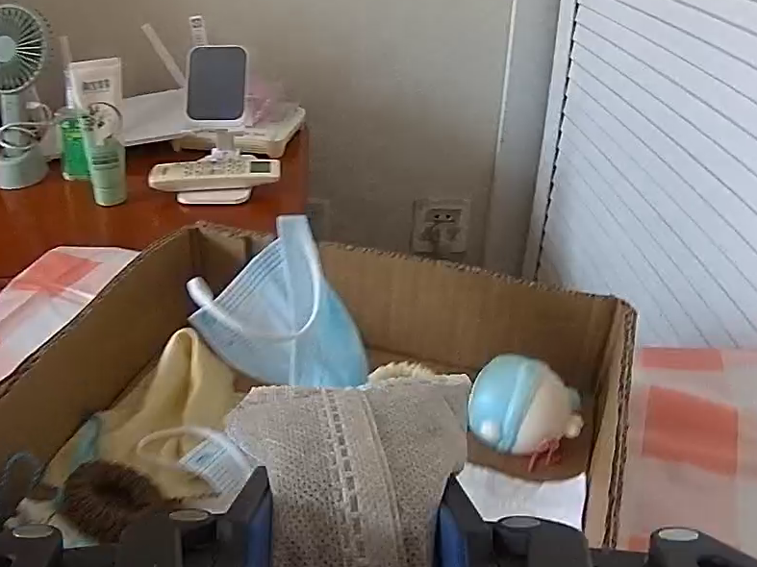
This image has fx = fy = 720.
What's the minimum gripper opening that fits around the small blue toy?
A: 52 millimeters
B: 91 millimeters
A
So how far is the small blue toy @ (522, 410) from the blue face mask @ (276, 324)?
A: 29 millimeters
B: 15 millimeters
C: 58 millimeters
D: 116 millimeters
D
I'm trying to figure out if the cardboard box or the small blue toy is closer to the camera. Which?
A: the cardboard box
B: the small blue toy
B
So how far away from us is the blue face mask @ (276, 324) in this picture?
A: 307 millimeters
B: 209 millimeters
A
